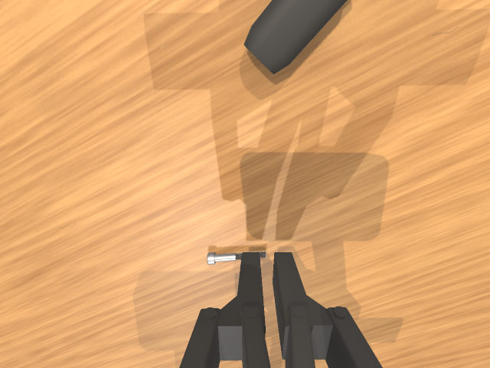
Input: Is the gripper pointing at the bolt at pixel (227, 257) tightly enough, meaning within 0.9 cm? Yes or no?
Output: no
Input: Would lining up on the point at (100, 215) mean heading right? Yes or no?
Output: no
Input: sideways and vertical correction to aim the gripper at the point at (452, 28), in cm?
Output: right: 6.6 cm; up: 10.3 cm
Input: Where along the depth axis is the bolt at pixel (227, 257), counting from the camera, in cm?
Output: 15.5 cm
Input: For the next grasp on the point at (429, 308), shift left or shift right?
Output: right
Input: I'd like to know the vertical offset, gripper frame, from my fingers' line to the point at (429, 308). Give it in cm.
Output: down: 5.6 cm
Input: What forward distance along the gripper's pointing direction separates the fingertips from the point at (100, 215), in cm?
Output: 1.4 cm
